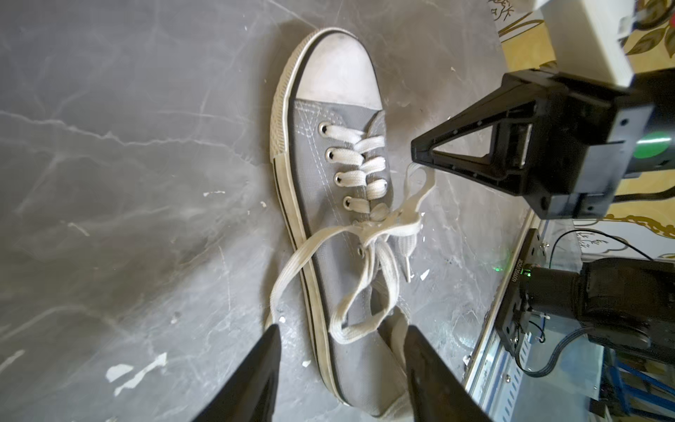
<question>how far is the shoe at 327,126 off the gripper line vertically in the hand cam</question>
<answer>61 millimeters up</answer>
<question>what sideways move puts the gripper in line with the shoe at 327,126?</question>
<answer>8 millimeters to the left</answer>
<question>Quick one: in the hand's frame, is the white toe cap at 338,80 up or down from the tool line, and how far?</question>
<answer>86 millimeters up</answer>
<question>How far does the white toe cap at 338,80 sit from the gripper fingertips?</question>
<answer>139 millimeters</answer>
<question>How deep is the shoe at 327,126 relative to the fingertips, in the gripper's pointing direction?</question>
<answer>95 millimeters</answer>
